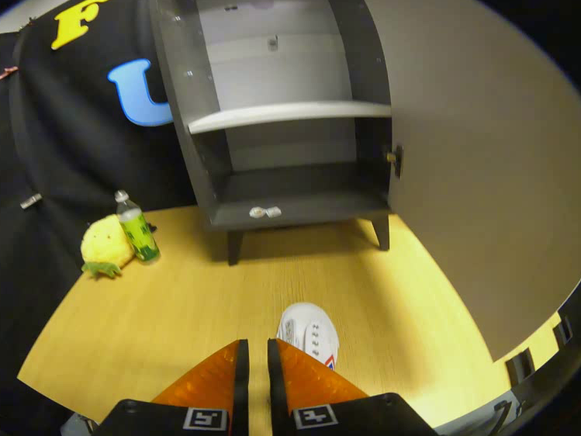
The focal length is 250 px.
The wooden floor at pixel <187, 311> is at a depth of 0.41 metres.
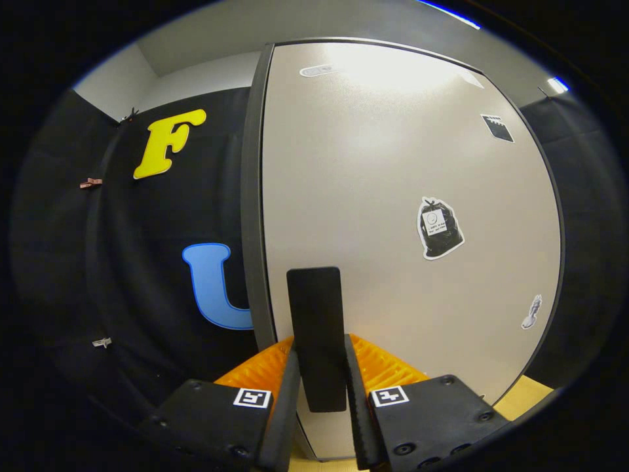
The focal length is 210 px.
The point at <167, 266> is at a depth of 0.52 metres.
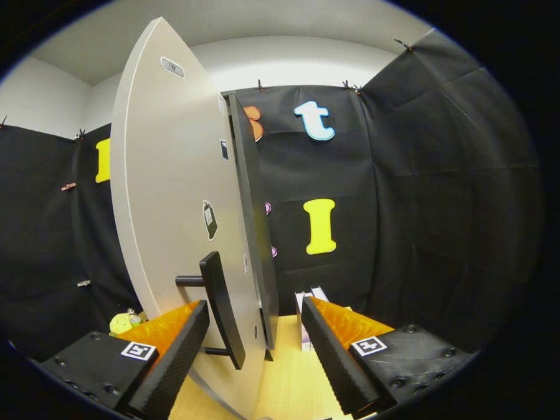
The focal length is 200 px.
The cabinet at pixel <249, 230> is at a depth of 0.43 metres.
